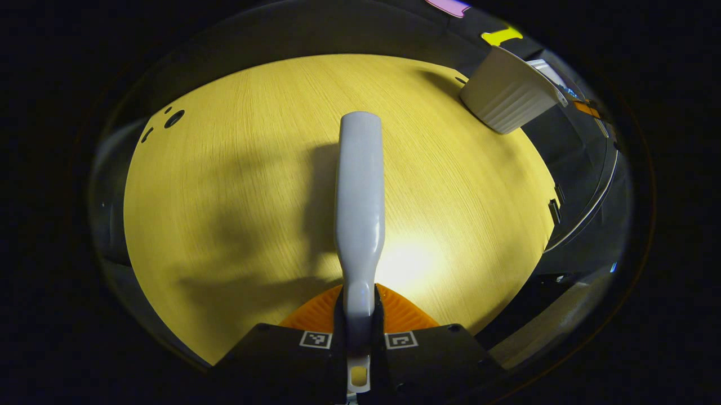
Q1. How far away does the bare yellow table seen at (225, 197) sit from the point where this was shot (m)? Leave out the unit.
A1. 0.158

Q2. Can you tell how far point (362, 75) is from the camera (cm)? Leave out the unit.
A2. 25.4

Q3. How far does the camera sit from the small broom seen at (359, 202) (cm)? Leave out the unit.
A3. 10.2

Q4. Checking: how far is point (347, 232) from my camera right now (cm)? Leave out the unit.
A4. 10.0

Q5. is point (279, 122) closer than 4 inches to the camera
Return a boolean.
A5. false

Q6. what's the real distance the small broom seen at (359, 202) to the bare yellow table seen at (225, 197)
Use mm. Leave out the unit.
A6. 159

